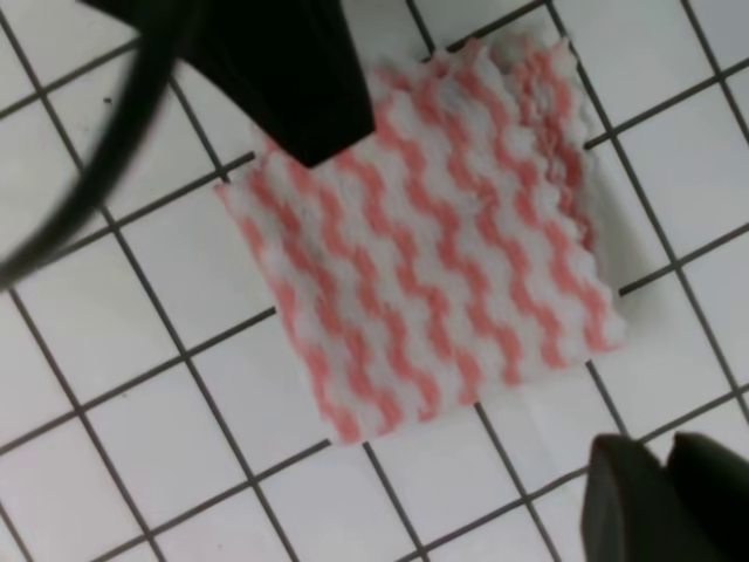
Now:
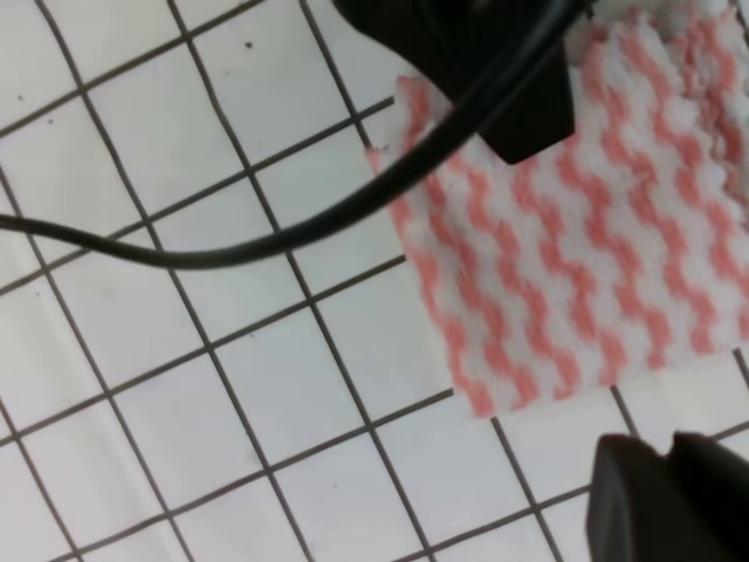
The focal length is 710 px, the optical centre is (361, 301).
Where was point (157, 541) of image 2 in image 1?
out of view
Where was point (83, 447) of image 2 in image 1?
out of view
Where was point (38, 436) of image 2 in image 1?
out of view
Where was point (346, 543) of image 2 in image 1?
out of view
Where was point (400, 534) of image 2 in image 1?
out of view
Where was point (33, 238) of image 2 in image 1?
out of view
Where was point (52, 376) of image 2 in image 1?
out of view
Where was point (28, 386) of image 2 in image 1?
out of view
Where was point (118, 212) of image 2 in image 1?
out of view
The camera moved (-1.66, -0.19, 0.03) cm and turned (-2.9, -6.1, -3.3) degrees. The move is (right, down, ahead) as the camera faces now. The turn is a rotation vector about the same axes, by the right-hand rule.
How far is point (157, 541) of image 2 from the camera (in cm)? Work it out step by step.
Match in image 1: out of view, so can't triangulate
Estimated depth ≈ 26.2 cm
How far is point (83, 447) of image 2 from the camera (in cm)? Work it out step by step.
Match in image 1: out of view, so can't triangulate
Estimated depth ≈ 26.0 cm
